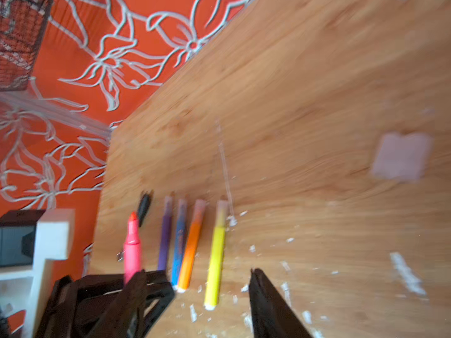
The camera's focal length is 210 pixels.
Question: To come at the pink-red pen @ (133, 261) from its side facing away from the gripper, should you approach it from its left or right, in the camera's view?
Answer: left

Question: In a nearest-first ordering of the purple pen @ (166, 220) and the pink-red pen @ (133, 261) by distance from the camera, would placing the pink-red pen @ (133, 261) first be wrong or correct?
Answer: correct

